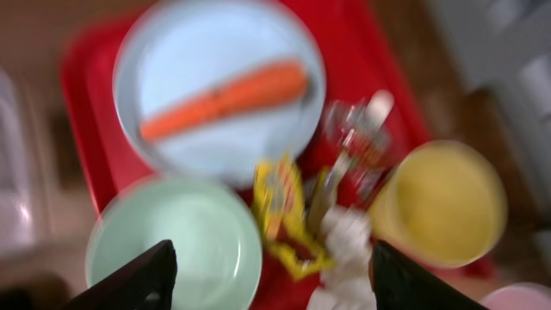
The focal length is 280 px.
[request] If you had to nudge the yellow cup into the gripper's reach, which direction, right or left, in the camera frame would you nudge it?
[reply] left
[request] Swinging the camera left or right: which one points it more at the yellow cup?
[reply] right
